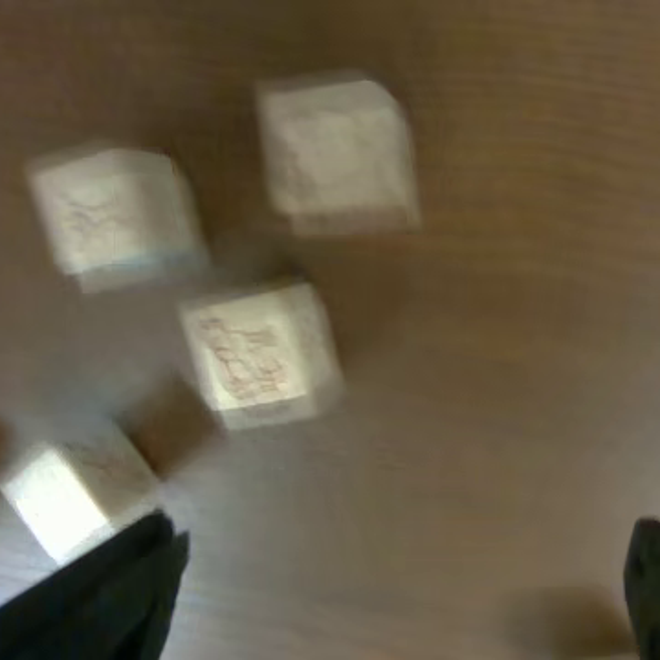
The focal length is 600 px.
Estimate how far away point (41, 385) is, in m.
0.223
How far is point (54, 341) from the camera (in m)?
0.218
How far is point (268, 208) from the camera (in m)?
0.191
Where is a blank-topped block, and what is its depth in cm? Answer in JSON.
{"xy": [114, 200], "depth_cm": 16.8}
